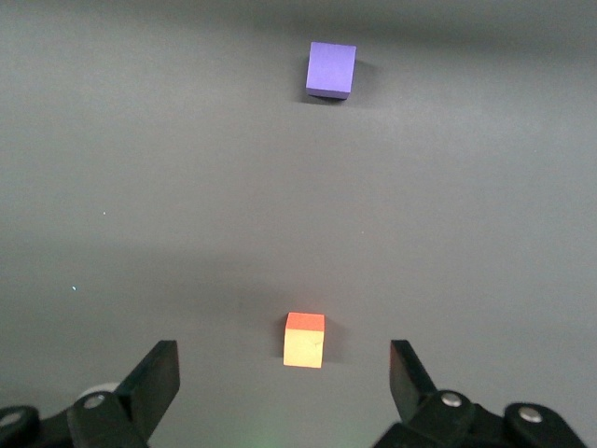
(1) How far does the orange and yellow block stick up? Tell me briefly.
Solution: Its top is 6.1 centimetres up.
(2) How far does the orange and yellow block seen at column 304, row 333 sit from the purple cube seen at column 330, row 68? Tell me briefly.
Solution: 38.7 centimetres
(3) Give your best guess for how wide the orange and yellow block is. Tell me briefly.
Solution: I'd say 5.9 centimetres.
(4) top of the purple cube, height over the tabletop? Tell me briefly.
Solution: Its top is 6.3 centimetres up.
